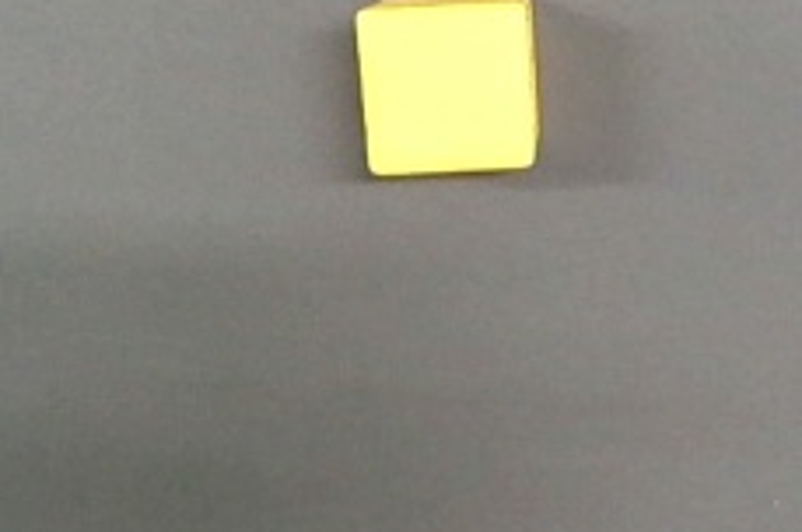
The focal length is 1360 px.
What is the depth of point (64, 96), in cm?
45.7
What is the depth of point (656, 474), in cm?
48.7
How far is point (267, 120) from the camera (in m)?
0.459
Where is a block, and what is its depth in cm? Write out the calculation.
Location: (446, 64)
Edge pixels: (364, 89), (535, 79)
Apparent size = √((535 - 364)² + (89 - 79)²) = 171 px
Physical size ≈ 5.1 cm
Depth = focal length × physical size / apparent size = 1360 × 5.1 / 171 = 40.6 cm
